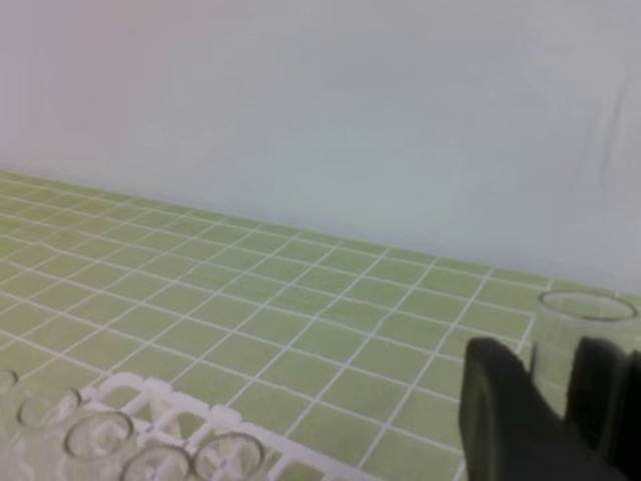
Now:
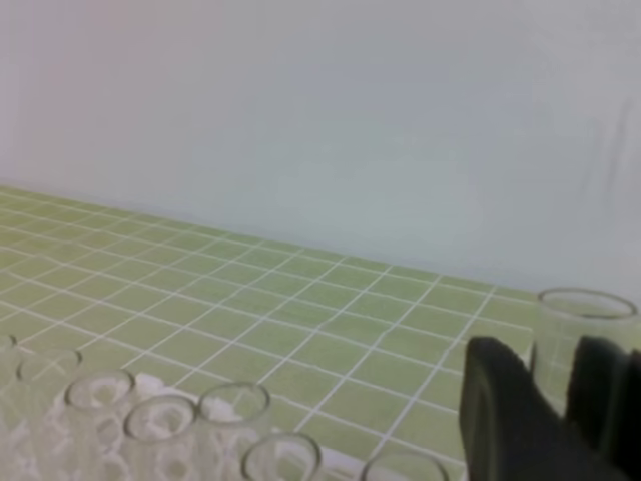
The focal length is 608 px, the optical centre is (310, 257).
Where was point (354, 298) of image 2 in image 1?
[352, 283]
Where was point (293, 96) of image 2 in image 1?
[288, 79]
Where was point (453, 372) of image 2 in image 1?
[450, 358]
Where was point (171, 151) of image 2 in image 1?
[166, 135]
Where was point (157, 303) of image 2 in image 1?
[158, 291]
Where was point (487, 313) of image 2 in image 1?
[484, 296]
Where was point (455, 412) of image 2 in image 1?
[454, 401]
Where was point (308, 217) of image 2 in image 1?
[306, 201]
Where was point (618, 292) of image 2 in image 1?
[614, 273]
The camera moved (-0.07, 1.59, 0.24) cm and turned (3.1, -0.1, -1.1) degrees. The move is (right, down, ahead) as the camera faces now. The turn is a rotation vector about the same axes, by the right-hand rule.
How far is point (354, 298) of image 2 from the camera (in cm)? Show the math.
In image 1: (352, 283)
Lens distortion: small
Corrected for the turn = (352, 283) rotated by (-3.1, 0.1, 1.1) degrees = (352, 317)
Parallax in y = 317 - 298 = 19 px
Pixels from centre = 317 - 257 = 60 px
Depth = (focal length · move down - pixels from centre · move ahead) / parallax = (608 · 1.59 - 60 · 0.24) / 19 = (966.72 - 14.4) / 19 = 952.32 / 19 = 50.1 cm
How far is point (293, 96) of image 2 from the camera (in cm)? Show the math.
In image 1: (288, 79)
Lens distortion: small
Corrected for the turn = (288, 79) rotated by (-3.1, 0.1, 1.1) degrees = (292, 114)
Parallax in y = 114 - 96 = 18 px
Pixels from centre = 114 - 257 = -143 px
Depth = (focal length · move down - pixels from centre · move ahead) / parallax = (608 · 1.59 - (-143) · 0.24) / 18 = (966.72 - (-34.32)) / 18 = 1001.04 / 18 = 55.6 cm
